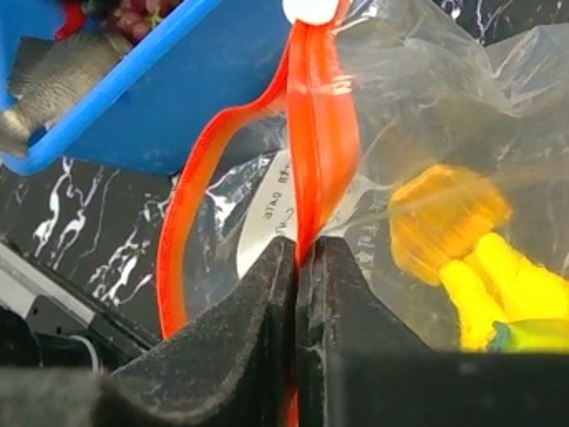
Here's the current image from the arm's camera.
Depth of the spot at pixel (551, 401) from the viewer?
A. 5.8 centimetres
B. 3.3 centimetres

B

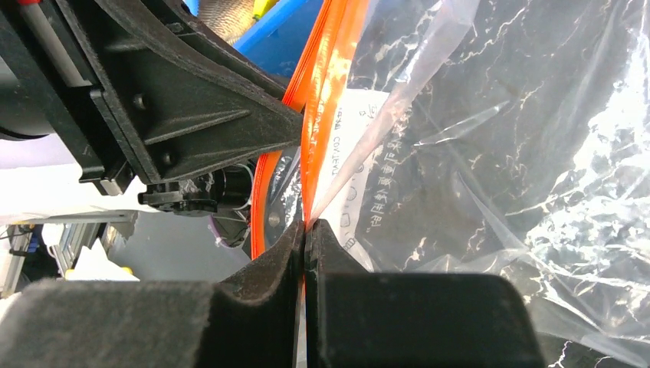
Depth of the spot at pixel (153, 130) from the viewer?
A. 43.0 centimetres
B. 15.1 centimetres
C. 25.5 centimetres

B

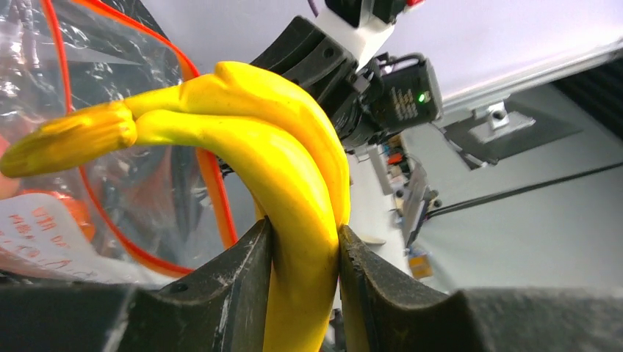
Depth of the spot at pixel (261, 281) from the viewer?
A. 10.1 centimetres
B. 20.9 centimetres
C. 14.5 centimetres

A

